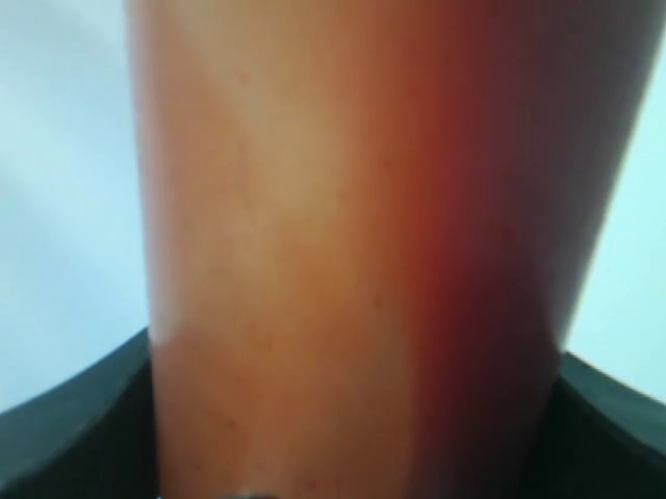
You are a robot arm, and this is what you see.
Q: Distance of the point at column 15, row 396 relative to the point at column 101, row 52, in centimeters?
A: 29 centimeters.
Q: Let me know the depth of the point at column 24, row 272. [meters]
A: 0.41 meters.
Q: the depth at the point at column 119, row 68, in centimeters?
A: 38 centimeters.
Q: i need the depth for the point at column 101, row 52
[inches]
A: 15 inches.
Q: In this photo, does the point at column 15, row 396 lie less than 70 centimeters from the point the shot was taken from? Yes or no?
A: Yes.
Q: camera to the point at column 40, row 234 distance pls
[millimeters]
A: 402 millimeters.
